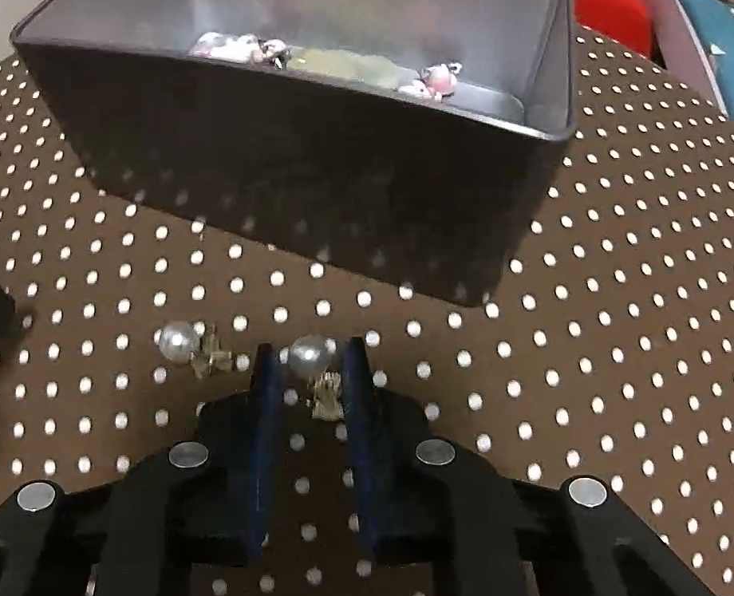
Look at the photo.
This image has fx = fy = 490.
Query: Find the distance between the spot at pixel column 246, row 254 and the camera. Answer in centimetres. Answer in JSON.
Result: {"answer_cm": 14.8}
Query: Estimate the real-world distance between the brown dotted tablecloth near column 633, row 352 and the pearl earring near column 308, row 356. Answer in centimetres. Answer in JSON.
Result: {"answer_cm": 10.0}
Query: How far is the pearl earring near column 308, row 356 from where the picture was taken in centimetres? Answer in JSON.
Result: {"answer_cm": 13.2}
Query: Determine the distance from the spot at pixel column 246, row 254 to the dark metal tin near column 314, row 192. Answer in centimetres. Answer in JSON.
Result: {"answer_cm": 4.1}
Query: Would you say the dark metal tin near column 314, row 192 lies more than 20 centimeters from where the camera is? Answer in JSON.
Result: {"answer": false}
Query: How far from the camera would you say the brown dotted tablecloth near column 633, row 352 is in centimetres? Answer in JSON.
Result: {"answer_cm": 13.9}
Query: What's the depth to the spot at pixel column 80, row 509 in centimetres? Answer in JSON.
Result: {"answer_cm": 6.2}
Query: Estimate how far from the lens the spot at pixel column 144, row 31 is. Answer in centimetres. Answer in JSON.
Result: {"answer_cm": 15.2}
